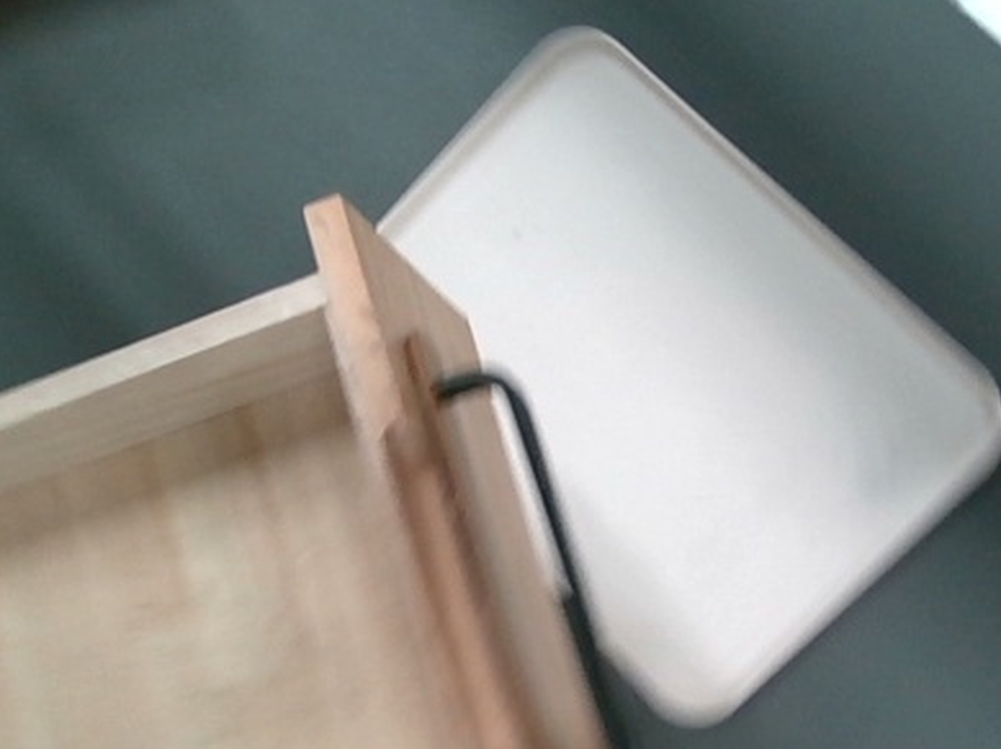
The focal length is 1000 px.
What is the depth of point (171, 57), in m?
0.688
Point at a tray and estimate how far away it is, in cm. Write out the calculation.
Pixel: (726, 395)
Edges: (440, 158), (869, 588)
Apparent size = √((869 − 440)² + (588 − 158)²) = 607 px
Real size ≈ 38.6 cm
Depth = focal length × real size ÷ apparent size = 1000 × 38.6 ÷ 607 = 63.6 cm
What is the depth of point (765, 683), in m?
0.584
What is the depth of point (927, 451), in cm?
57.8
